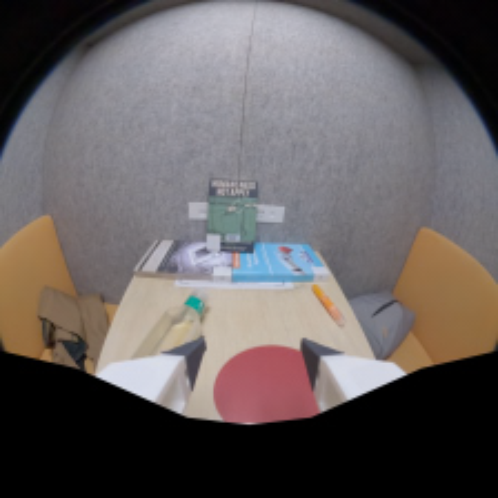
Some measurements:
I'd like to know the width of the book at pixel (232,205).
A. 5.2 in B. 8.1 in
A.
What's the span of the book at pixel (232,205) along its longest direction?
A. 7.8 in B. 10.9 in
A.
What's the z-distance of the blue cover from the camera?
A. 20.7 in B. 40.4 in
A.
